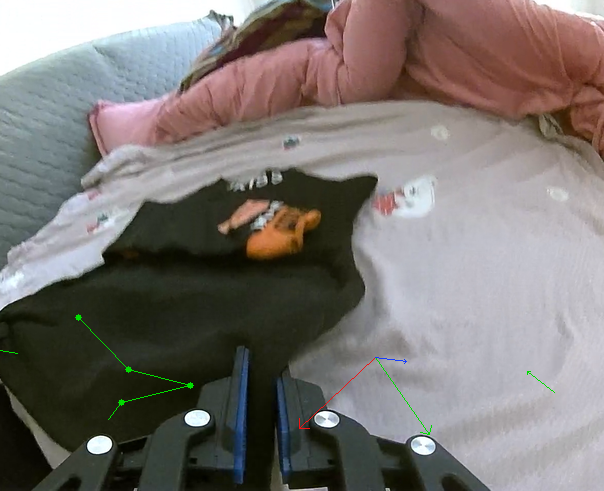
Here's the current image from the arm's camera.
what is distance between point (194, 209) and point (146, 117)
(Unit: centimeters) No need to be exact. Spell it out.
Sixty-nine centimetres.
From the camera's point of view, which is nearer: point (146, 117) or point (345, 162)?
Point (345, 162).
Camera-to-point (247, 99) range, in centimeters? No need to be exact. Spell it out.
Sixty-nine centimetres.
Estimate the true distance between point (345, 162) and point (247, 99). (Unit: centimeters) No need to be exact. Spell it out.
Thirty-five centimetres.
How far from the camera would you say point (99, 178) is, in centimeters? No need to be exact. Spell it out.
Eighty centimetres.
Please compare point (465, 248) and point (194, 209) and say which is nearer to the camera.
Point (465, 248).
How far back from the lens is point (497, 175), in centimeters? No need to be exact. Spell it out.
Thirty-seven centimetres.
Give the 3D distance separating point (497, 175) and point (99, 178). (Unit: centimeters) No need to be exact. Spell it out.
Ninety-eight centimetres.
